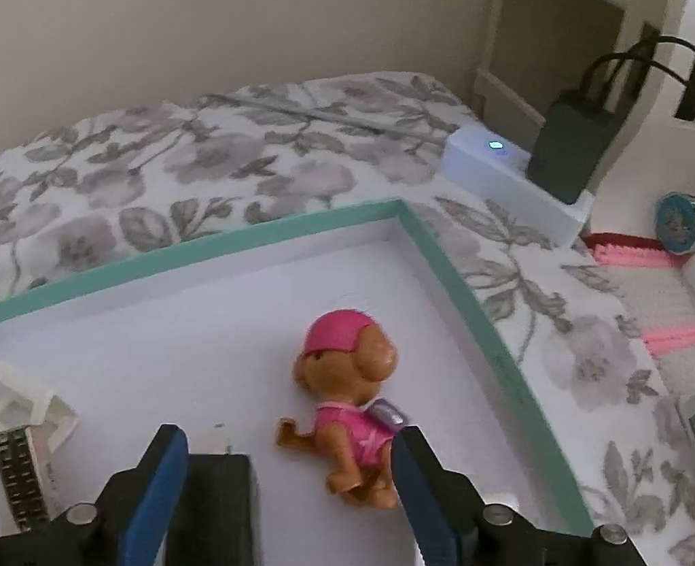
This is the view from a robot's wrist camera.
<question>With the toy dog at (346,388) as zero, what's the depth of the white power block at (516,177)?</question>
<answer>Approx. 11.1 cm</answer>
<question>More than 16 cm between the camera and the black charger at (214,530)?</question>
<answer>Nope</answer>
<question>camera to pixel (209,200) distance pls</question>
<answer>Approx. 25.1 cm</answer>
<question>what is distance of pixel (162,358) to the camera</question>
<answer>Approx. 18.4 cm</answer>
<question>depth from camera for pixel (630,335)</question>
<answer>Approx. 22.9 cm</answer>
